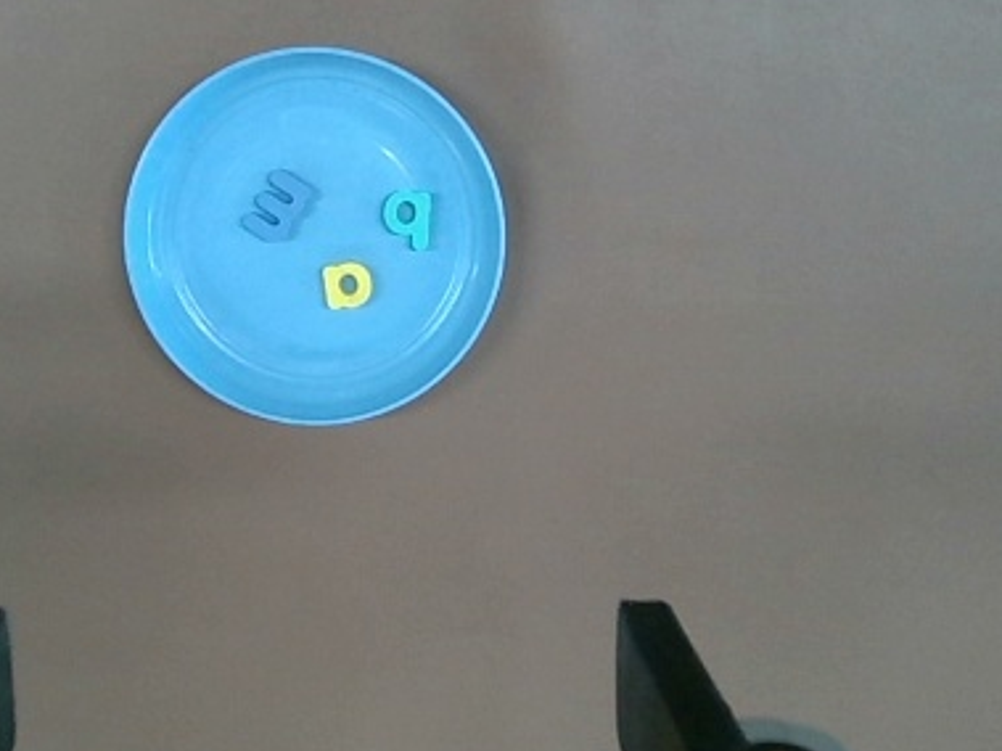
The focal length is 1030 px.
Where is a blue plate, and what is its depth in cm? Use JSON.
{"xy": [297, 374], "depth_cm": 55.6}
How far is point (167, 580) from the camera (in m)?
0.58
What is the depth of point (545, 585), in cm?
57.9
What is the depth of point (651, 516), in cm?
57.4
